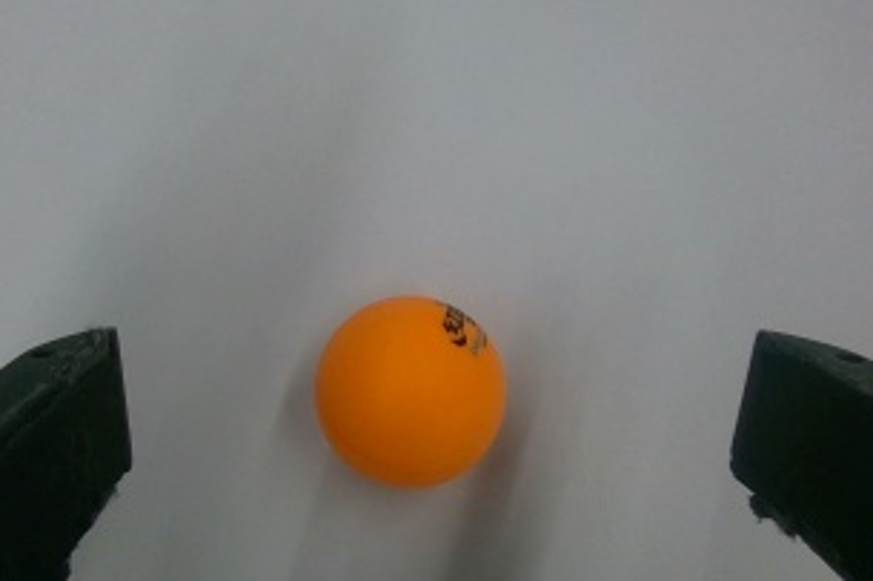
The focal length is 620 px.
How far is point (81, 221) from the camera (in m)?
0.184
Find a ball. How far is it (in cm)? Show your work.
Location: (410, 390)
Edge pixels: (410, 296), (410, 487)
Size in the image = 487 − 296 = 191 px
Real size ≈ 3.9 cm
Depth = focal length × real size ÷ size in the image = 620 × 3.9 ÷ 191 = 12.7 cm
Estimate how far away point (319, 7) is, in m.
0.193
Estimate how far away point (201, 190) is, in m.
0.182
